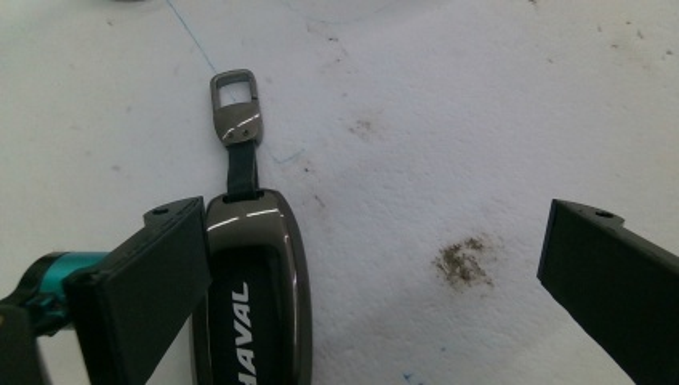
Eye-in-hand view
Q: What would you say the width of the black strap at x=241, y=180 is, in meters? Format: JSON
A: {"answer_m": 0.011}
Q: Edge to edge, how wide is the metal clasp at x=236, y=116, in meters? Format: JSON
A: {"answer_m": 0.020}
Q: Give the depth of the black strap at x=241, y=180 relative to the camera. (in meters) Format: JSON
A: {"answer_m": 0.138}
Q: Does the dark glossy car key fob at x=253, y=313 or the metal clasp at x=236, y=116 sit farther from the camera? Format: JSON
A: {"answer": "metal clasp"}
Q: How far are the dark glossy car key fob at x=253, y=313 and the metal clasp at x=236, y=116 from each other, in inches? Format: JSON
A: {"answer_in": 3.3}
